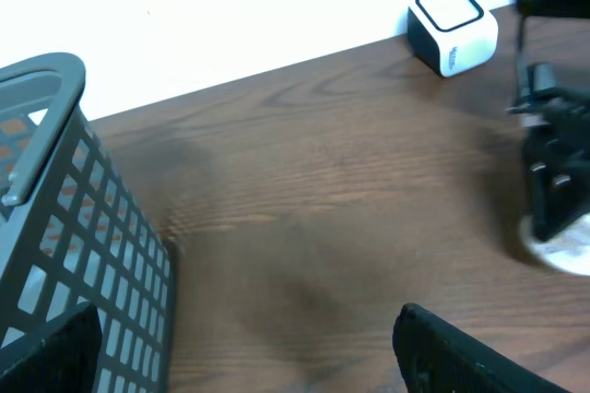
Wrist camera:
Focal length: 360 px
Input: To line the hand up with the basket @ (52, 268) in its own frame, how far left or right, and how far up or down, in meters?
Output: 0.118 metres to the left, 0.064 metres down
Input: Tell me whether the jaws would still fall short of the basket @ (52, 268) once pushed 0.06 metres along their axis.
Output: yep
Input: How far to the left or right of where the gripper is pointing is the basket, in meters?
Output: 0.118 metres to the left
